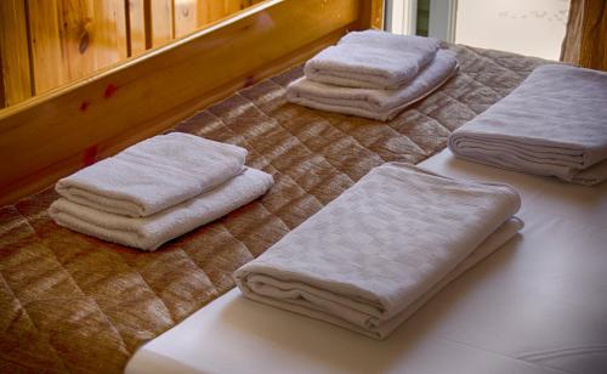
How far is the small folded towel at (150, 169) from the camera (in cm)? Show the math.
Opposite edges: (56, 189), (246, 151)
True size ≈ 37.8 cm
Size in the image = √((246 - 56)² + (189 - 151)²) = 194 px
Focal length ≈ 960 px
Distance = focal length · true size / size in the image = 960 · 37.8 / 194 = 187.1 cm
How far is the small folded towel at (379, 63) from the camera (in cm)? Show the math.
Opposite edges: (304, 71), (439, 44)
True size ≈ 35.6 cm
Size in the image = √((439 - 304)² + (71 - 44)²) = 138 px
Distance = focal length · true size / size in the image = 960 · 35.6 / 138 = 247.7 cm
